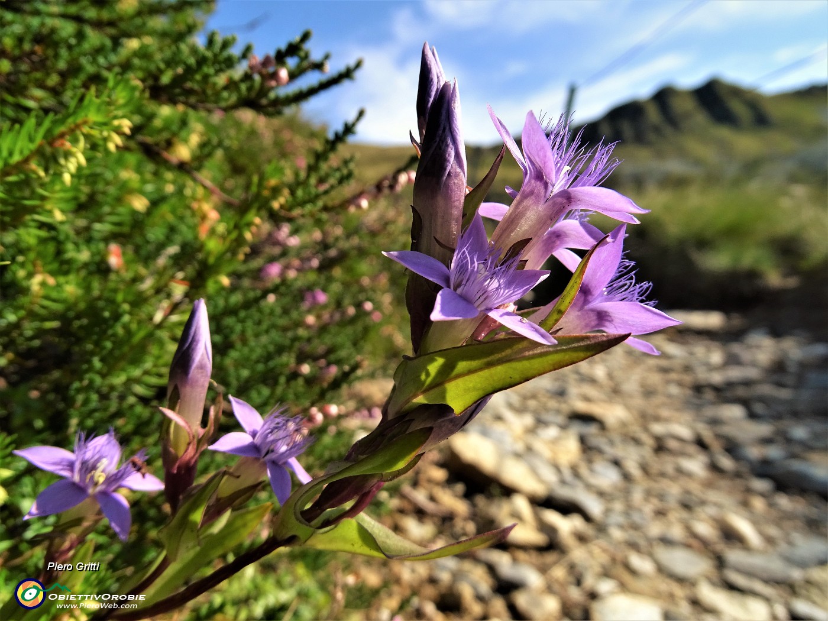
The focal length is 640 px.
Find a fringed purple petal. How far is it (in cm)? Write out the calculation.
Pixel: (631, 317)
Edge pixels: (592, 310), (681, 322)
Span in pixels = √((681 − 592)² + (322 − 310)²) = 90 px
Real span ≈ 1.2 cm
Distance from the camera = focal length × real span / span in pixels = 640 × 1.2 / 90 = 8.5 cm
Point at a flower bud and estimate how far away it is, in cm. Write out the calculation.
Pixel: (190, 375)
Edge pixels: (180, 455), (201, 299)
Span in pixels = √((201 − 180)² + (455 − 299)²) = 157 px
Real span ≈ 2.4 cm
Distance from the camera = focal length × real span / span in pixels = 640 × 2.4 / 157 = 9.8 cm
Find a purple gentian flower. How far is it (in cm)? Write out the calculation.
Pixel: (477, 281)
Edge pixels: (382, 254), (555, 341)
Span in pixels = √((555 − 382)² + (341 − 254)²) = 194 px
Real span ≈ 2.5 cm
Distance from the camera = focal length × real span / span in pixels = 640 × 2.5 / 194 = 8.2 cm
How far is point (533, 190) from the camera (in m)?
0.088
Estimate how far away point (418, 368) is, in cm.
8.0
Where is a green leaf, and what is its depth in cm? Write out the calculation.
Pixel: (486, 368)
Edge pixels: (393, 391), (628, 335)
Span in pixels = √((628 − 393)² + (391 − 335)²) = 242 px
Real span ≈ 2.9 cm
Distance from the camera = focal length × real span / span in pixels = 640 × 2.9 / 242 = 7.7 cm
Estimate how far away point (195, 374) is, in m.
0.097
